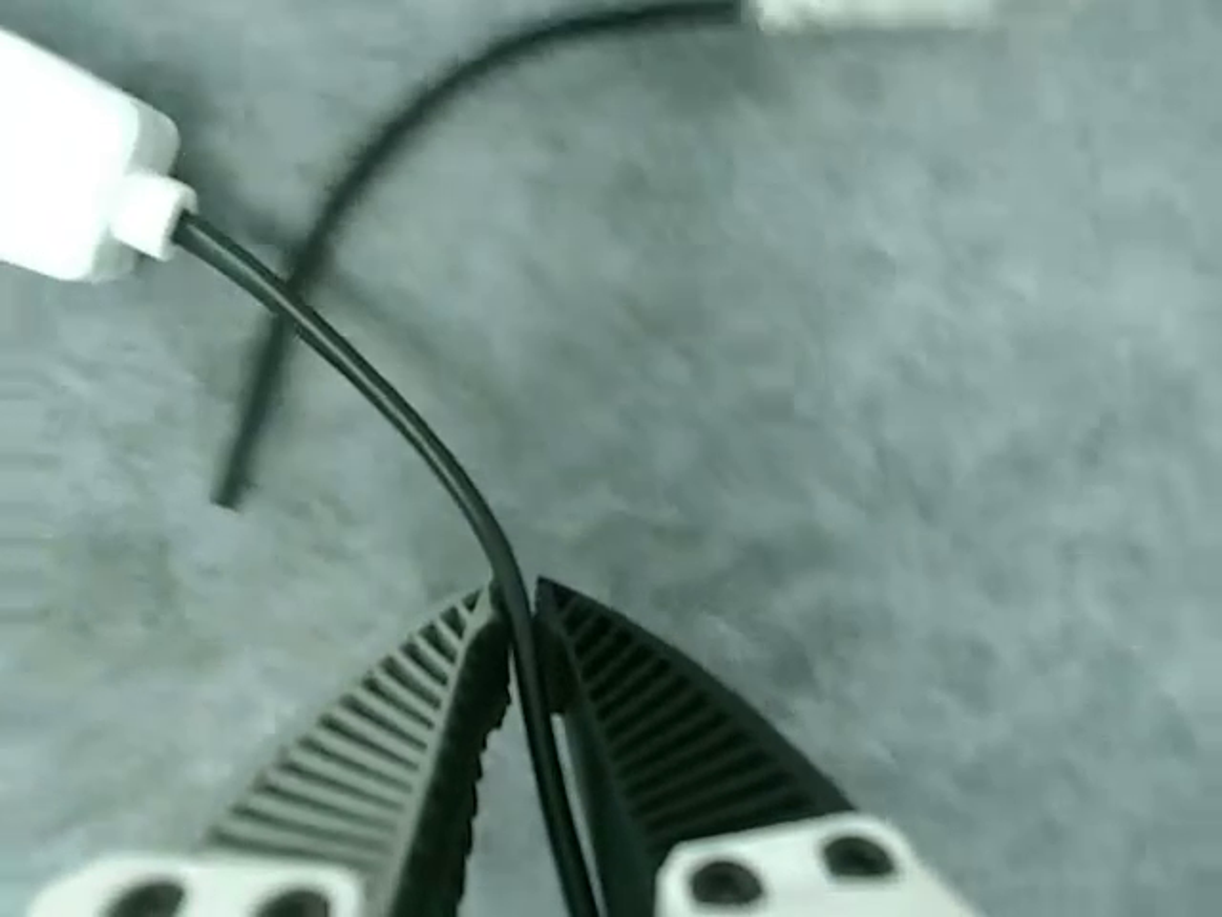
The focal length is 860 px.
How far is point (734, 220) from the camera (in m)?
0.147
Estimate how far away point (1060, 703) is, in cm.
14.5
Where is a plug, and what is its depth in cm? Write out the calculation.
Location: (90, 199)
Endpoints: (98, 79), (98, 279)
Size in pixels = 279 - 79 = 200 px
Physical size ≈ 2.9 cm
Depth = focal length * physical size / size in pixels = 860 * 2.9 / 200 = 12.5 cm
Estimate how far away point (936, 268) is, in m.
0.148
